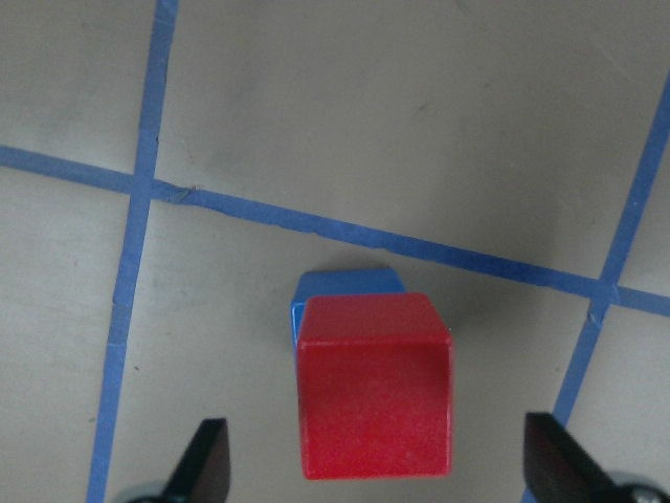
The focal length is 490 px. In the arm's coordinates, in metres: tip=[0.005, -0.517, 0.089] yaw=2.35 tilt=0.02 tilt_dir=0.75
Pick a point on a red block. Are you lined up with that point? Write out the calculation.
Red block: pixel (373, 351)
Where the gripper would land: (372, 426)
Gap right in the image: about 0.001 m
Gap up in the image: about 0.029 m
Image right, in the arm's axes = (cos(yaw), sin(yaw)) = (cos(2.35), sin(2.35)) = (-0.703, 0.711)
Image up, in the arm's axes = (-sin(yaw), cos(yaw)) = (-0.711, -0.703)
Move = gap right * image right + gap up * image up = 0.001 * (-0.703, 0.711) + 0.029 * (-0.711, -0.703) = (-0.021, -0.020) m
Goal = tip + move = (0.005, -0.517) + (-0.021, -0.020) = (-0.016, -0.537) m
Distance to move = sqrt((-0.021)^2 + (-0.020)^2) = 0.029 m
Lined up (within 0.02 m)? 0.029 >= 0.02, so no
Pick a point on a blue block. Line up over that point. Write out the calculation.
Blue block: pixel (363, 280)
Where the gripper would land: (372, 426)
Gap right in the image: about 0.001 m
Gap up in the image: about 0.035 m
Image right, in the arm's axes = (cos(yaw), sin(yaw)) = (cos(2.35), sin(2.35)) = (-0.703, 0.711)
Image up, in the arm's axes = (-sin(yaw), cos(yaw)) = (-0.711, -0.703)
Move = gap right * image right + gap up * image up = 0.001 * (-0.703, 0.711) + 0.035 * (-0.711, -0.703) = (-0.026, -0.024) m
Goal = tip + move = (0.005, -0.517) + (-0.026, -0.024) = (-0.021, -0.541) m
Distance to move = sqrt((-0.026)^2 + (-0.024)^2) = 0.035 m
Lined up to begin with (within 0.02 m)? 0.035 >= 0.02, so no
